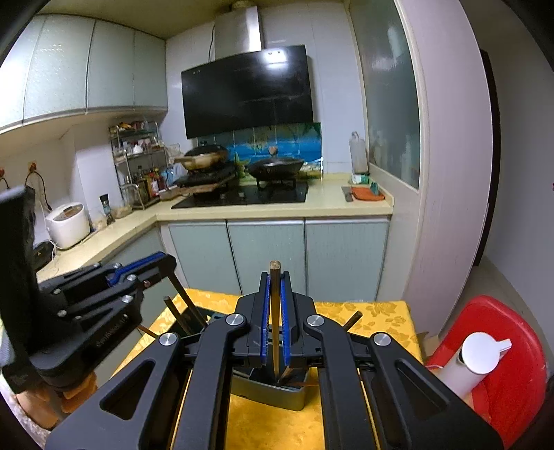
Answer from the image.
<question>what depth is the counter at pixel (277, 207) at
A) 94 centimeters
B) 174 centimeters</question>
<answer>A</answer>
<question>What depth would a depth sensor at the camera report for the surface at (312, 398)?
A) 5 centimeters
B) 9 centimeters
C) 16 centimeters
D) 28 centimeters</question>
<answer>D</answer>
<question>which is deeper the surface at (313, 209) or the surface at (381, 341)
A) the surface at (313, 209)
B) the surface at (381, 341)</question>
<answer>A</answer>
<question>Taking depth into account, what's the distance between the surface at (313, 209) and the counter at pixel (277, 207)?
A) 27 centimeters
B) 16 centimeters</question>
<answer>B</answer>
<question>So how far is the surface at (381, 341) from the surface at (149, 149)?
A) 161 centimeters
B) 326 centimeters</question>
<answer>A</answer>
